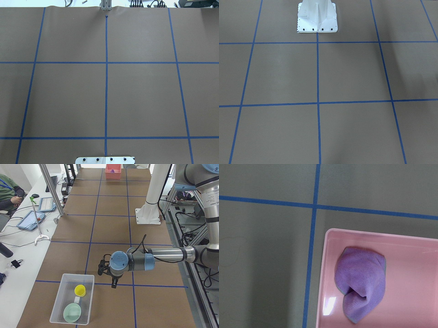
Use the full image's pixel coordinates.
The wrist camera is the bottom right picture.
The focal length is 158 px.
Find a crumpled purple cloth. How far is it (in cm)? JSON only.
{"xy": [361, 280], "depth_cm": 30.2}
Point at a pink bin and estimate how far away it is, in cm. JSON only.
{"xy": [328, 266], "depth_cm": 38.1}
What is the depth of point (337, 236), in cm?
35.3
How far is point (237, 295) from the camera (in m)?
0.373
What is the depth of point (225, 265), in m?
0.373
